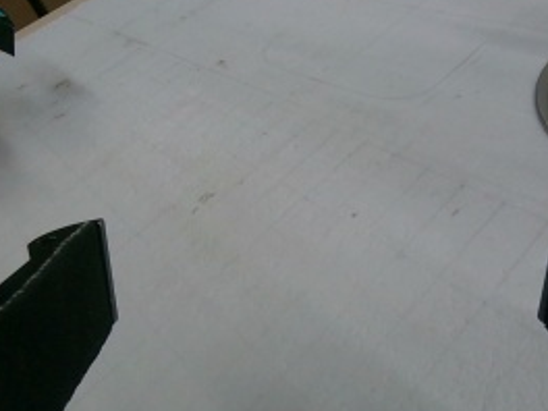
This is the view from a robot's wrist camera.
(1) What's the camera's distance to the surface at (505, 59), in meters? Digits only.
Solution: 0.261
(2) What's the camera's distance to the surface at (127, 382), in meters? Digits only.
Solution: 0.185
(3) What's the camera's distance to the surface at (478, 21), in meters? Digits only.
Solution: 0.295
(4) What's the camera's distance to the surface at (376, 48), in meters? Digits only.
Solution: 0.305
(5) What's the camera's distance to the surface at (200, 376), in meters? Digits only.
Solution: 0.178
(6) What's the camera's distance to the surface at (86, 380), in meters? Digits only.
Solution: 0.190
